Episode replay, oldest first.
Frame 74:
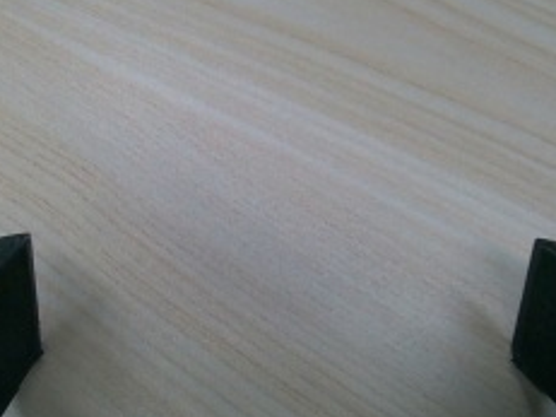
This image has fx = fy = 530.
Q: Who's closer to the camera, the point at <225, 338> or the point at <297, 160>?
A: point at <225, 338>
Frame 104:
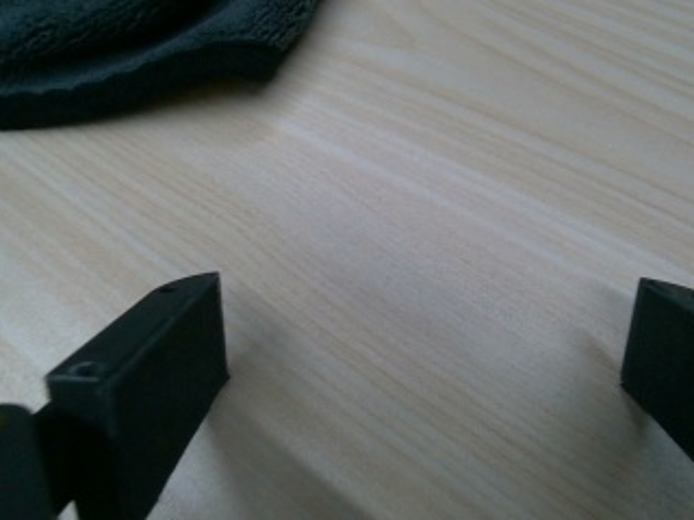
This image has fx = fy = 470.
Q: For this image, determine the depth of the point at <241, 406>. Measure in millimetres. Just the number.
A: 100
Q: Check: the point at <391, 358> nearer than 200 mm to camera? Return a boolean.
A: true
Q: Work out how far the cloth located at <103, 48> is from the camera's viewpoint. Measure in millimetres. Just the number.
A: 141
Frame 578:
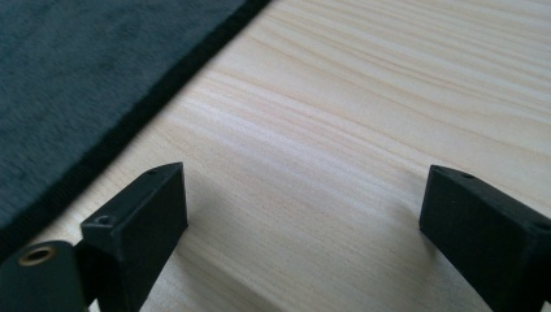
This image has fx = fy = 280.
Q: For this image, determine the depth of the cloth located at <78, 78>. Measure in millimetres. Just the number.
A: 133
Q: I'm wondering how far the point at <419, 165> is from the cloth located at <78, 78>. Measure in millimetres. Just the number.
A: 157
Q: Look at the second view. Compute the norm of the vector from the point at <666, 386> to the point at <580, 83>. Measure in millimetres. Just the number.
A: 99
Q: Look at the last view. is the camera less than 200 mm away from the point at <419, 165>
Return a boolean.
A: true
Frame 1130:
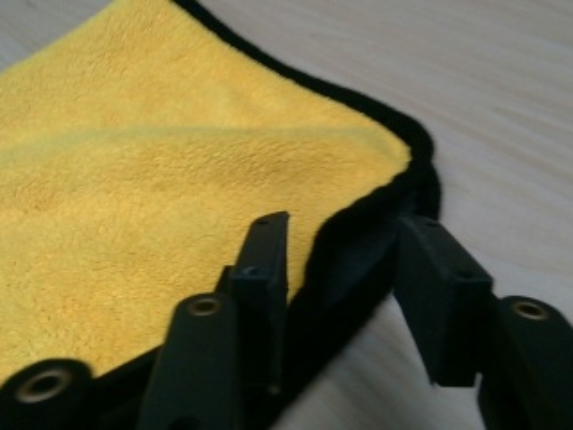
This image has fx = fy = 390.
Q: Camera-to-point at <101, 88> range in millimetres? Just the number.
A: 181
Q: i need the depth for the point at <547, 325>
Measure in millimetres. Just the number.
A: 60
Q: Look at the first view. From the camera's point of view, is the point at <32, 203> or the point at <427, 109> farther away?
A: point at <427, 109>
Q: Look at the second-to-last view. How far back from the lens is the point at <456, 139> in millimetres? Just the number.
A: 117
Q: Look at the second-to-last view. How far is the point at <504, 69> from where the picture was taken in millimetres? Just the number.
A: 136
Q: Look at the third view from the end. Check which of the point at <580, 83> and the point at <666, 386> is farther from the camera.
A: point at <580, 83>
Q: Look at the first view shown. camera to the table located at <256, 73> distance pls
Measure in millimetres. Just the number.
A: 132
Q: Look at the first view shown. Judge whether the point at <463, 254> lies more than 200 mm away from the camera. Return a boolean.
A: false
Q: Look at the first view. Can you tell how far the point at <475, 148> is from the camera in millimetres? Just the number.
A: 126
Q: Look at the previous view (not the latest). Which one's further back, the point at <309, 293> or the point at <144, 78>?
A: point at <144, 78>
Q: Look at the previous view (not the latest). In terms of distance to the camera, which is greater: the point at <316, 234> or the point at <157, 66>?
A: point at <157, 66>
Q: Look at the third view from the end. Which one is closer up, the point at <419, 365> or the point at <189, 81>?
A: point at <419, 365>
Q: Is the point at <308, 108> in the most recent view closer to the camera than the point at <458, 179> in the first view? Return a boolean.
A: false
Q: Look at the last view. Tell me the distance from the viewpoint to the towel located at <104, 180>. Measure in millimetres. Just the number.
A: 150
